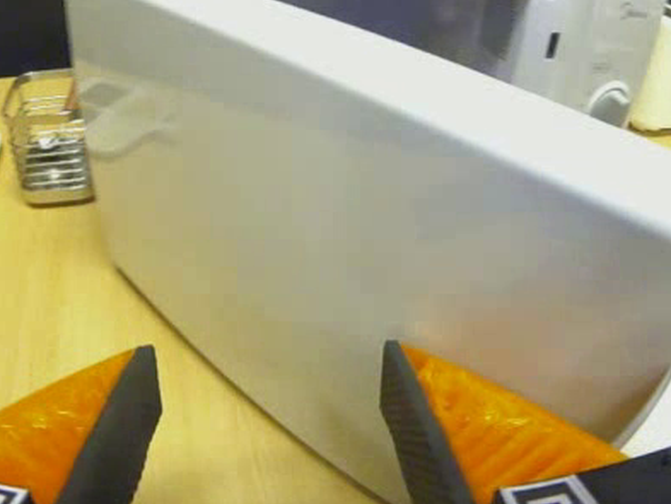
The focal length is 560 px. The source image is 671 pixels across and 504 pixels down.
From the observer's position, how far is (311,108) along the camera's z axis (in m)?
0.15

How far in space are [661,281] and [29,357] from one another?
0.37 m

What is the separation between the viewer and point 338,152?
0.16 metres

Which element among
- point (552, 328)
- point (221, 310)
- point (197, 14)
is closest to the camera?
point (552, 328)

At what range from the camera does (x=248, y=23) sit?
164mm

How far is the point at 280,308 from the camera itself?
231mm

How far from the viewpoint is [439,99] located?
13.2 cm

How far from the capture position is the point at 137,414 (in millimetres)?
131

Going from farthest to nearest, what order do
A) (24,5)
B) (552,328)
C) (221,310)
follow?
(24,5)
(221,310)
(552,328)

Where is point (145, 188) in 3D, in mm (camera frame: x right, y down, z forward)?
(-100, -36, 274)

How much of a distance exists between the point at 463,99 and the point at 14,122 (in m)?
0.44

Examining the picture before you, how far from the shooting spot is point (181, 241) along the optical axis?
27.2 centimetres

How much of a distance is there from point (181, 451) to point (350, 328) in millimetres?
175

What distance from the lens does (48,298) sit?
0.37 metres

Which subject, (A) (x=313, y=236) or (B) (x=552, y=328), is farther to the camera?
(A) (x=313, y=236)

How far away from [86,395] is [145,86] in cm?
16.1

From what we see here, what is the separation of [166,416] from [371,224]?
233mm

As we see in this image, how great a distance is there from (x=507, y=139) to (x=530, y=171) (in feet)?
0.03

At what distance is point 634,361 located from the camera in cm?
12.3

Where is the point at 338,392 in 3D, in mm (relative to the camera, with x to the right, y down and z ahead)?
(3, 71, 236)

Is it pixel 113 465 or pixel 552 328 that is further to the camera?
pixel 552 328

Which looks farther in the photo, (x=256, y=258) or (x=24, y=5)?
(x=24, y=5)

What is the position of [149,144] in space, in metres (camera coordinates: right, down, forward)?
(-0.089, -0.056, 0.245)
